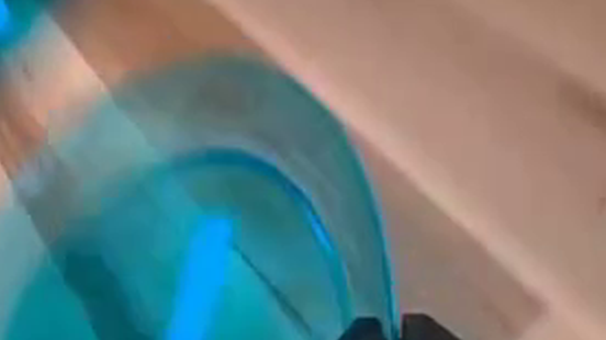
> Tell me the distance from the viewpoint to point [229, 321].
Options: 904 mm | 518 mm | 170 mm | 297 mm
170 mm
> What's the distance from my viewpoint to point [352, 233]?
Options: 167 mm | 48 mm | 89 mm
167 mm
> Seen from the camera, which is farther off, point [486, 279] or point [45, 55]?
Options: point [45, 55] | point [486, 279]
point [45, 55]
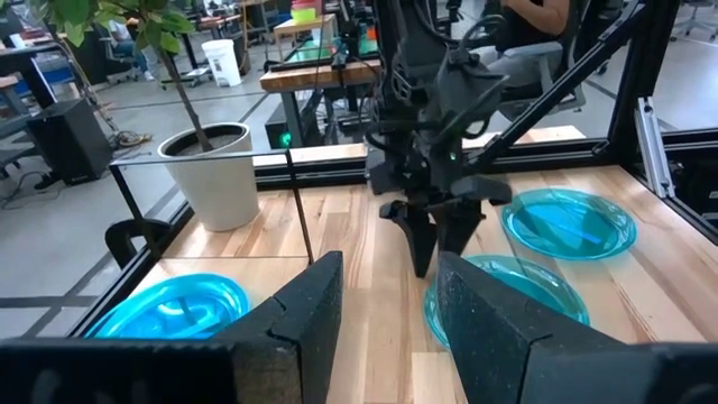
> Tell me the distance from the viewpoint to point [514, 268].
Options: 428 mm | 979 mm | 647 mm | 283 mm
428 mm
> What's the distance from my viewpoint to point [214, 20]?
Options: 8754 mm | 4971 mm | 27145 mm | 15415 mm
4971 mm
> Seen from the camera, which is farther off, point [22, 153] or point [368, 328]?
Options: point [22, 153] | point [368, 328]
point [22, 153]
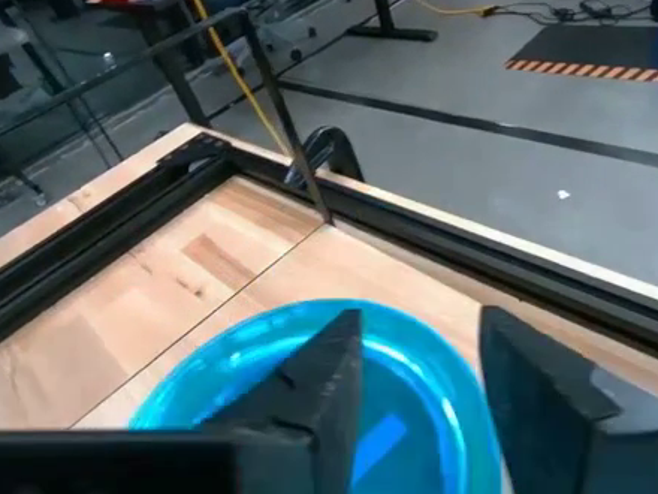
> Tell me the distance from the viewpoint to point [548, 57].
Options: 2200 mm | 1144 mm
2200 mm
> What's the distance from my viewpoint to point [449, 47]?
Options: 5217 mm | 10350 mm | 2629 mm | 20536 mm
2629 mm
> Seen from the camera, which is farther off, point [301, 71] or point [551, 117]?
Options: point [301, 71] | point [551, 117]
point [301, 71]
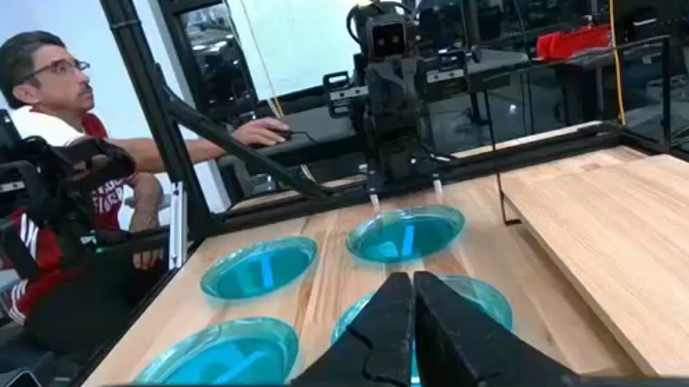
> Tell me the distance from the viewpoint to point [614, 239].
Options: 810 mm | 372 mm
372 mm
> What's the distance from my viewpoint to point [270, 243]?
Options: 389 mm | 648 mm
648 mm
> Seen from the camera, which is farther off, point [251, 25] or point [126, 29]?
Options: point [126, 29] | point [251, 25]
point [251, 25]
